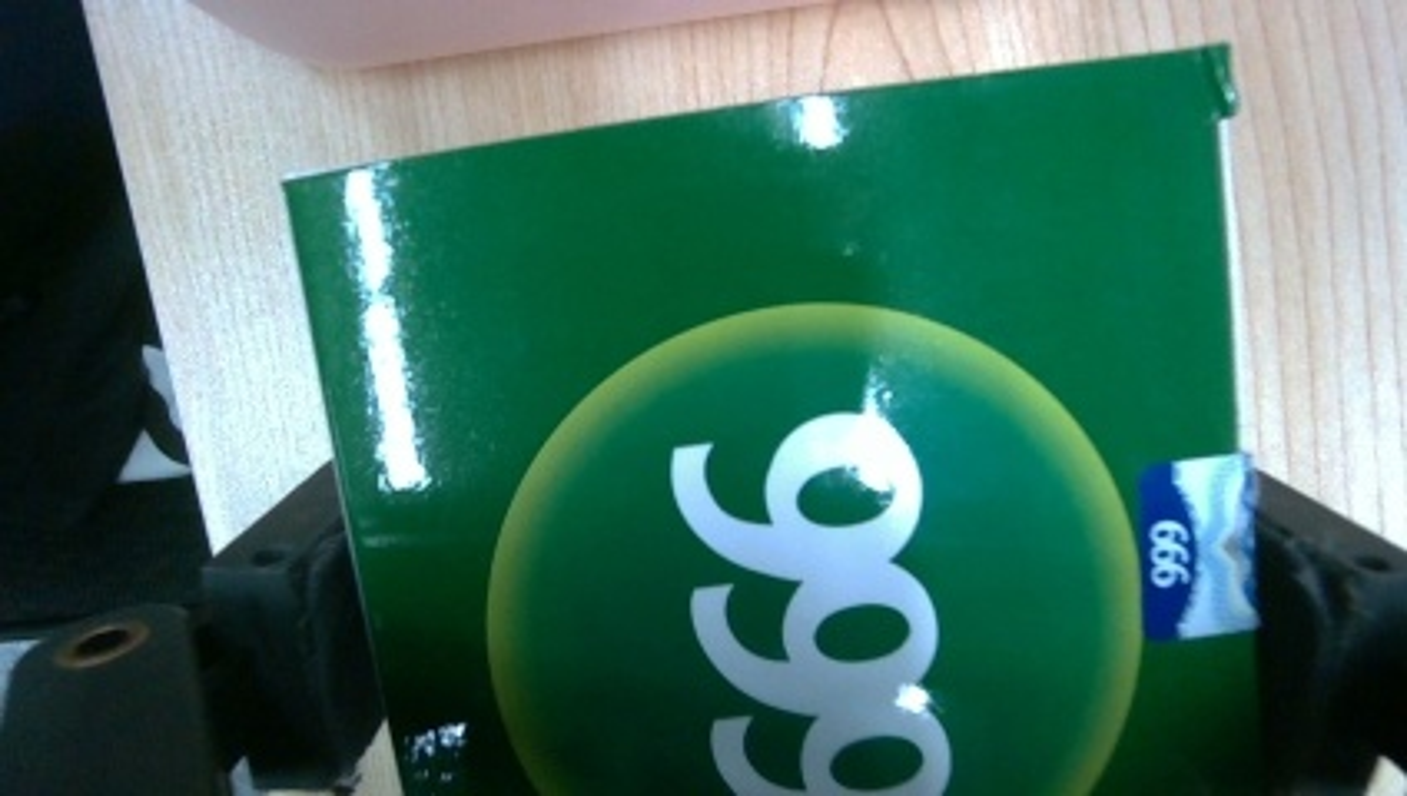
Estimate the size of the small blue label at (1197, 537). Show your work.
Real span ≈ 1.5 cm
Edges: (1197, 459), (1197, 635)
Span in the image = 635 − 459 = 176 px
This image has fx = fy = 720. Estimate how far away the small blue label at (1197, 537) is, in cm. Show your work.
Depth = focal length × real span / span in the image = 720 × 1.5 / 176 = 6.1 cm
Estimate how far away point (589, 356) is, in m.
0.06
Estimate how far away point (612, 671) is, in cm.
5.8
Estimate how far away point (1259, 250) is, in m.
0.13
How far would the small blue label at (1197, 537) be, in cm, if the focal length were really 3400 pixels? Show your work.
Depth = focal length × real span / span in the image = 3400 × 1.5 / 176 = 29.0 cm
